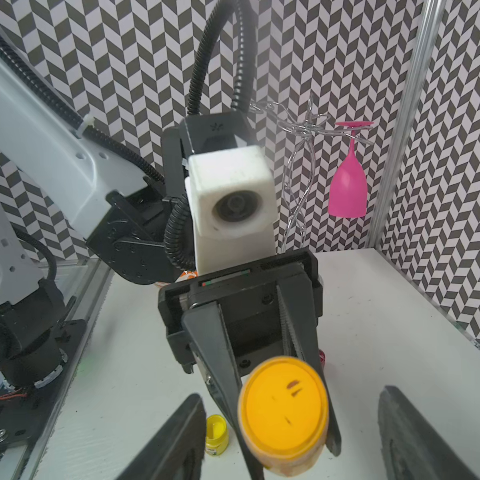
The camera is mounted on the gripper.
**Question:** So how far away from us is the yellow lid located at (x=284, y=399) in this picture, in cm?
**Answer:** 9.7 centimeters

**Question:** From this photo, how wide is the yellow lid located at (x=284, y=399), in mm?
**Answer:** 31 millimeters

